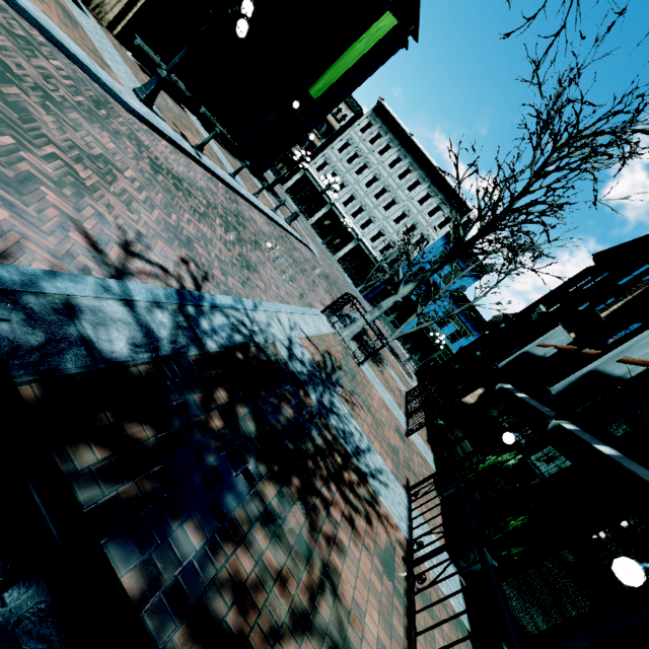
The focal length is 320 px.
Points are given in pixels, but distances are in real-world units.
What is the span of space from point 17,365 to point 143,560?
4.30 feet

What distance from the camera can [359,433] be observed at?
6035 millimetres

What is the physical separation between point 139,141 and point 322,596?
7948mm

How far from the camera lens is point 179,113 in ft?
38.5

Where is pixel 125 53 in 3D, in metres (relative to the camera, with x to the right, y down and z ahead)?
(-6.30, -8.57, 10.26)

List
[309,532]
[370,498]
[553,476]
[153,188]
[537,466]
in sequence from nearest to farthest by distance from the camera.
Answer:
[309,532], [370,498], [153,188], [553,476], [537,466]

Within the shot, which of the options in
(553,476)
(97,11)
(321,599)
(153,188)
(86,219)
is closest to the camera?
(321,599)

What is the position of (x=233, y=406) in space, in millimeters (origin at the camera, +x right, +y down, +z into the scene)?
(-940, 845, 3359)

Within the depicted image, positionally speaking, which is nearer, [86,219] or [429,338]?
[86,219]

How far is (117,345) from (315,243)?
2641 cm

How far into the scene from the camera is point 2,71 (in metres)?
3.93

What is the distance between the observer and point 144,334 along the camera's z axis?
289 centimetres

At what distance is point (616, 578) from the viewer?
4.77 meters

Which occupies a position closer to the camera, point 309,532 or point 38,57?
point 309,532

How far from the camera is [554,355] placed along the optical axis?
527 inches

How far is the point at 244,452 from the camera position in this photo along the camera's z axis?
10.0 ft

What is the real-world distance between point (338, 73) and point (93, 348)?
18.8m

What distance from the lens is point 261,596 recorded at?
2254 millimetres

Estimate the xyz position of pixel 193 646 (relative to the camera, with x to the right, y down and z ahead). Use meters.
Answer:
(-0.70, 1.72, 1.73)

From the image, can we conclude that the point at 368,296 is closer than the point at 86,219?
No

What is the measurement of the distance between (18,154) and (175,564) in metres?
4.01

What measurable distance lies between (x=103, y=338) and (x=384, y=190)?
1395 inches

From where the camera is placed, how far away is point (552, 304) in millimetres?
20000
